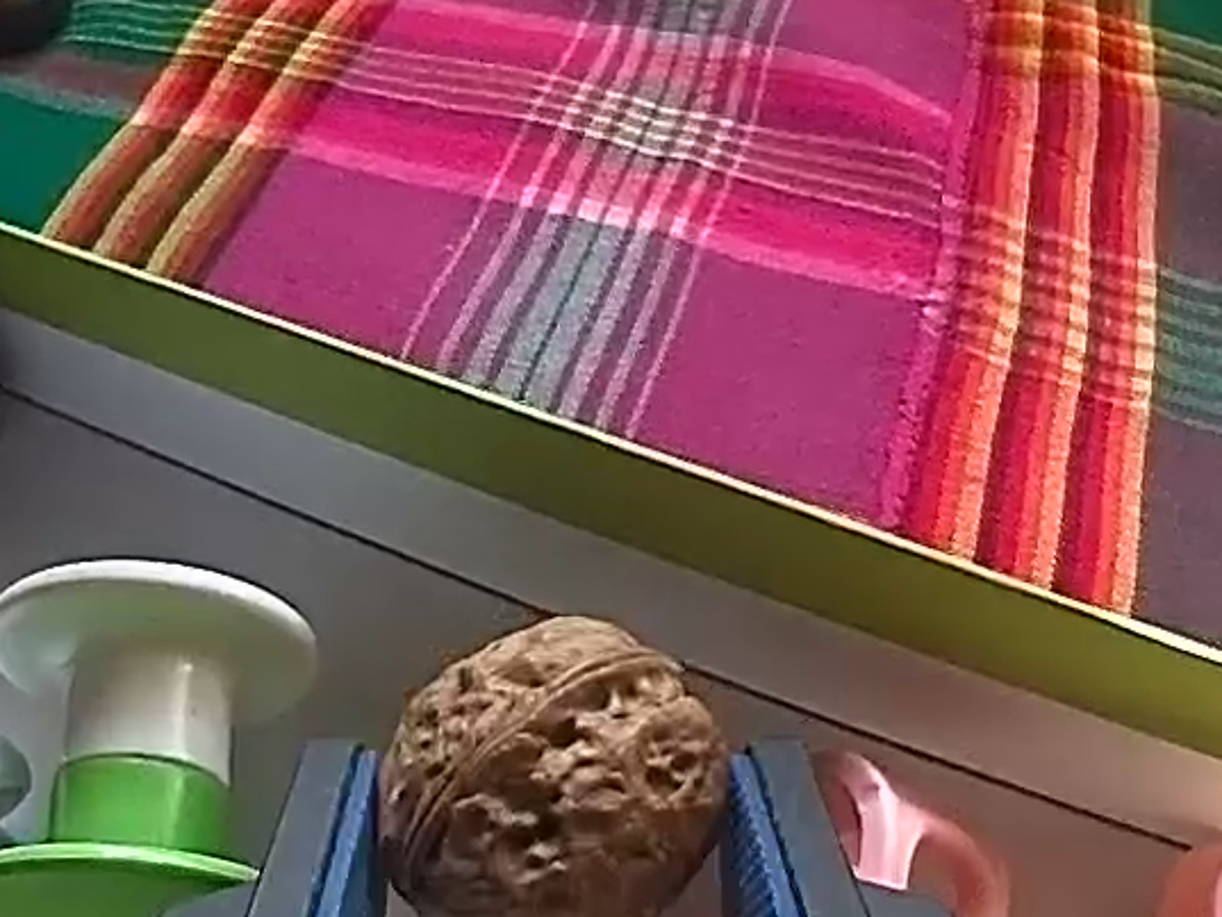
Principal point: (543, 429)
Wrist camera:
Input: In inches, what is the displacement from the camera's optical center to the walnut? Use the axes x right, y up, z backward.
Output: (0.1, -1.1, -4.2)
